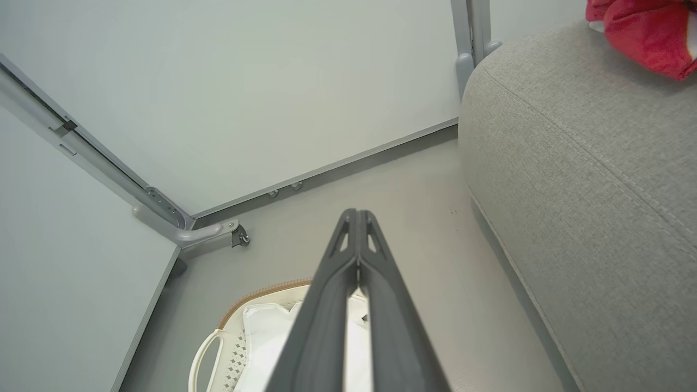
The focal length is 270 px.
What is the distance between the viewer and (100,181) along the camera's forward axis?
0.66 metres

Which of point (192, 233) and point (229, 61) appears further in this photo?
point (192, 233)

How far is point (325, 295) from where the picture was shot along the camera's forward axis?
0.07 metres

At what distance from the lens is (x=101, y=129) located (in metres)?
0.69

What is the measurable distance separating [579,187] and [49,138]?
951mm

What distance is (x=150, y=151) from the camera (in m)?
0.74

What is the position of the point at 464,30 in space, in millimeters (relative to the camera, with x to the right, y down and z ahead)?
(259, -365, 586)

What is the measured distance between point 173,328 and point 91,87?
647 mm

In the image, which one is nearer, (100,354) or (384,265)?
(384,265)

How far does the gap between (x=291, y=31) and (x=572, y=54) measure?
509 millimetres

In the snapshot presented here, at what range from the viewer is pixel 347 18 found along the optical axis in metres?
0.56

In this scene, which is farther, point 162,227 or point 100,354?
point 162,227

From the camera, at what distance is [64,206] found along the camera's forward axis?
1.856ft

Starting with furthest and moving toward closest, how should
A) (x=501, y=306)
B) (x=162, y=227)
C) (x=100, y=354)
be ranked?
(x=162, y=227) > (x=100, y=354) > (x=501, y=306)

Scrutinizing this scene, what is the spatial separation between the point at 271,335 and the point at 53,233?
1.680 feet

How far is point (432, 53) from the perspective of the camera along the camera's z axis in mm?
613

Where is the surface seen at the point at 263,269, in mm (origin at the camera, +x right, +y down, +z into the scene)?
(-230, 205, 725)

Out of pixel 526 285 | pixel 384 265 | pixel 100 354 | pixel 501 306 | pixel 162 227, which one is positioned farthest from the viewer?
pixel 162 227

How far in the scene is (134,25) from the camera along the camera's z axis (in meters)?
0.54

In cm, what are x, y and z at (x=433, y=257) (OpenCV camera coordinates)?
(17.8, 13.3, 55.8)

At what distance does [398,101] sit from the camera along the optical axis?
0.69 metres

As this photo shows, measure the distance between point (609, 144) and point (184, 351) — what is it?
2.845 ft

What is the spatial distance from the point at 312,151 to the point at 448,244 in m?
0.44
